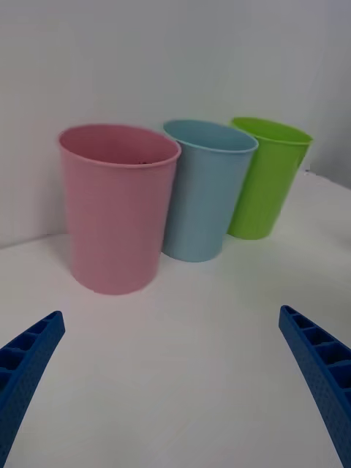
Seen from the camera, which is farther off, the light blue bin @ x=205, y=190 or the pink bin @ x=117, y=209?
The light blue bin.
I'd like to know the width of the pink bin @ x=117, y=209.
14.0 cm.
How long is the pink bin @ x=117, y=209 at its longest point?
26.5 cm.
